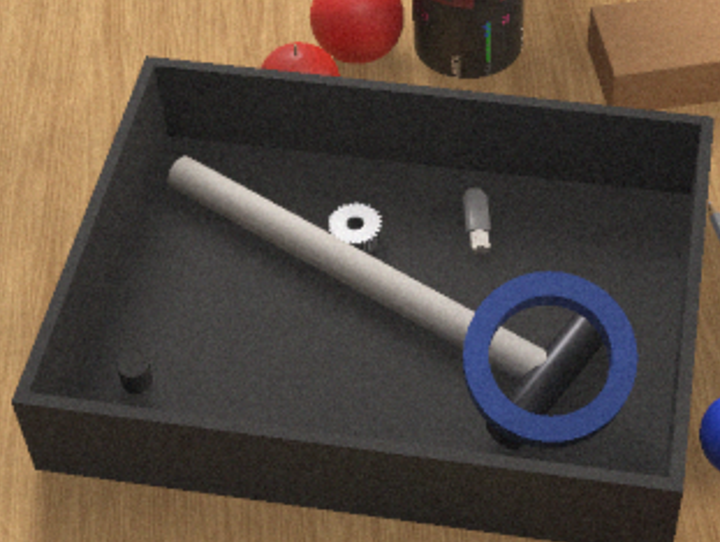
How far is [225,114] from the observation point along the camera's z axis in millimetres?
1233

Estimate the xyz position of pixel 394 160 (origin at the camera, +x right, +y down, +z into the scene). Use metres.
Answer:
(0.025, -0.080, 1.237)

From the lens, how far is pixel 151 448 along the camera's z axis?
1041 millimetres

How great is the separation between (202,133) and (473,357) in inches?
12.51

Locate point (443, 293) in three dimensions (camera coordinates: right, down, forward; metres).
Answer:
(0.057, 0.015, 1.159)

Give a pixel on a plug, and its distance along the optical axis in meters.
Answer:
(478, 221), 1.182 meters

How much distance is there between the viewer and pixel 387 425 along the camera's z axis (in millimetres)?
1094

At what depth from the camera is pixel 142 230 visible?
47.51 inches

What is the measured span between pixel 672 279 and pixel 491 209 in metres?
0.137

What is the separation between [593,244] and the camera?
1180 mm

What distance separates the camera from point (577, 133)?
117.8 cm

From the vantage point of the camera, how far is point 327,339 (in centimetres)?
113.9

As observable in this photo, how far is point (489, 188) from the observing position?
1217 millimetres
